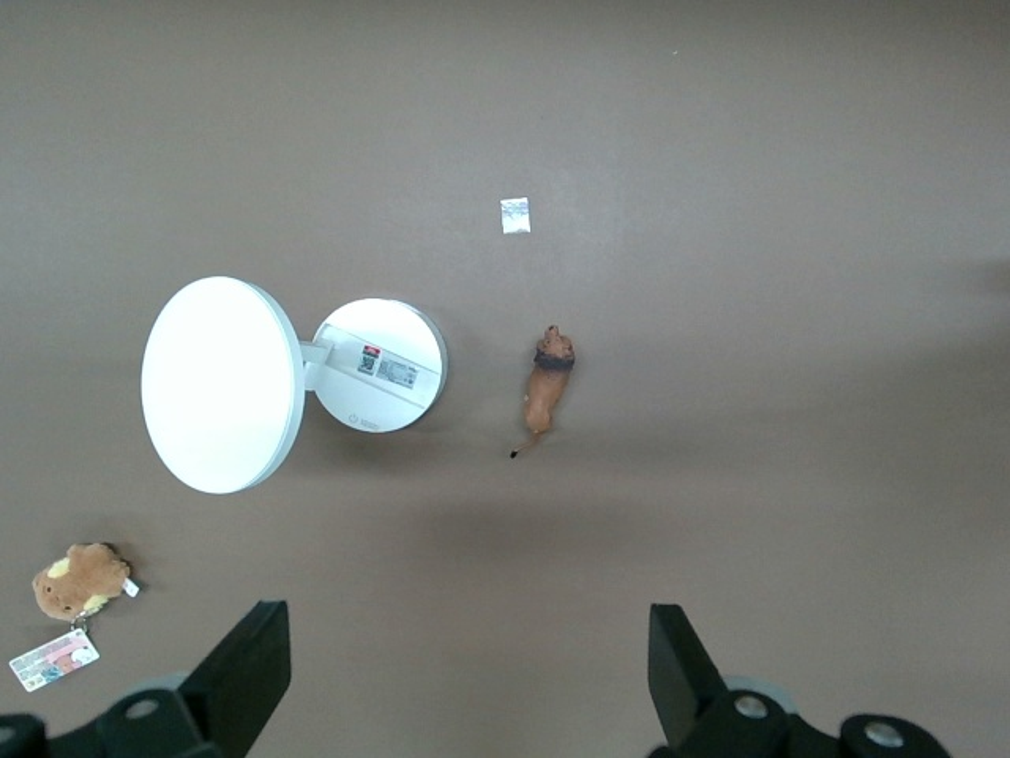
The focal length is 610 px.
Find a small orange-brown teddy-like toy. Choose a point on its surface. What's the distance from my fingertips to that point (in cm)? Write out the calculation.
Where the fingertips would meet: pixel (471, 617), depth ≈ 16.4 cm
Small orange-brown teddy-like toy: pixel (74, 588), depth ≈ 56.3 cm
Ahead = object depth - fingertip depth = 56.3 - 16.4 = 39.9 cm
Right of the fingertips ≈ -39.4 cm
Down from the fingertips ≈ 12.6 cm
Straight-line distance = √(ahead² + right² + down²) = √(39.9² + (-39.4)² + 12.6²) = 57.5 cm
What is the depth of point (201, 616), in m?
0.600
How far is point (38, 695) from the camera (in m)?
0.617
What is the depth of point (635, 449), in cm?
56.3
